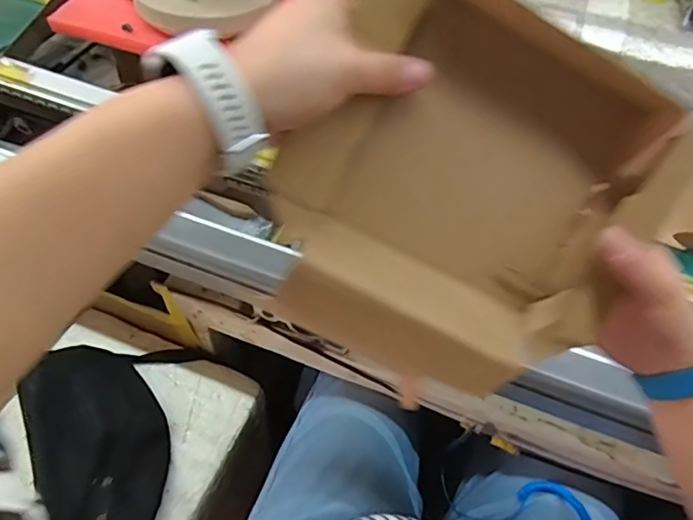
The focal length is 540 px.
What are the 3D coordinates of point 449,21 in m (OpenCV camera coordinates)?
(0.056, -0.130, 0.295)

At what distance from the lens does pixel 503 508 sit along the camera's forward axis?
1.847 ft

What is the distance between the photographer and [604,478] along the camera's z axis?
57.3 centimetres

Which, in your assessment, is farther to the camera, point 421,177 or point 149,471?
point 149,471

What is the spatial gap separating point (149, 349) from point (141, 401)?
0.087m

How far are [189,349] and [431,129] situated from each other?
0.531m

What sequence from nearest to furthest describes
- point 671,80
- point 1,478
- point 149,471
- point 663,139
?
point 1,478 < point 663,139 < point 149,471 < point 671,80

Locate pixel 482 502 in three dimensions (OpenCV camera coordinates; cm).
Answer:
(14.3, 25.5, 57.9)

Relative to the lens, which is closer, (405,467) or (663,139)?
(663,139)

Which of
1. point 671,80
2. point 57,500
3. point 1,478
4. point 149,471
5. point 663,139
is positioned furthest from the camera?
point 671,80

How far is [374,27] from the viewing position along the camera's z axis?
285 millimetres

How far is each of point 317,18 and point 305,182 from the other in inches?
3.24

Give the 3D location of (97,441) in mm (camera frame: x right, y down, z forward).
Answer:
(-275, 201, 599)

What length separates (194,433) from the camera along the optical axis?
26.21 inches

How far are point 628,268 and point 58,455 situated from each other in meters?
0.563

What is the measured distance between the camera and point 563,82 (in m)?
0.308

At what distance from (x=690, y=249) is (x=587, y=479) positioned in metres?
0.262

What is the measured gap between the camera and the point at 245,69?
0.241 meters

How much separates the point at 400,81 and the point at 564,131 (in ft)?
0.347

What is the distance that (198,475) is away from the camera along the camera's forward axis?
63.5 cm

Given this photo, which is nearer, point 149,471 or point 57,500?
point 57,500

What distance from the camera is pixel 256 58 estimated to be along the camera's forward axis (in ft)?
0.797

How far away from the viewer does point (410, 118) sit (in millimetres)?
313
